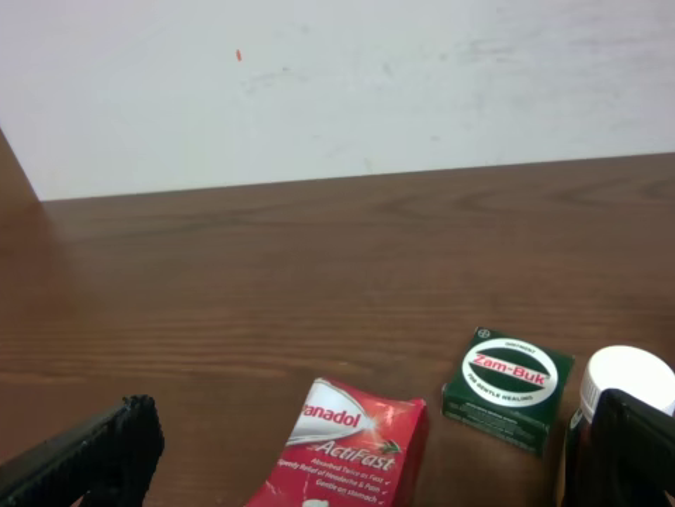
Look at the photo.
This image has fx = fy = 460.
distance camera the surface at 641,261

Measured from the camera, the surface at 641,261 is 380 millimeters away.

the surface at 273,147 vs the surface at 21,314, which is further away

Of the surface at 273,147 and the surface at 21,314, the one with the larger depth is the surface at 273,147.

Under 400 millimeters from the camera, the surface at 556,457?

Yep.

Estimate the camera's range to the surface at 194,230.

In this image, the depth of the surface at 194,230 is roughly 555 millimeters.

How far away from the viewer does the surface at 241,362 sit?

In this image, the depth of the surface at 241,362 is roughly 350 millimeters.

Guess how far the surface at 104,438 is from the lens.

The surface at 104,438 sits 79 millimeters from the camera.

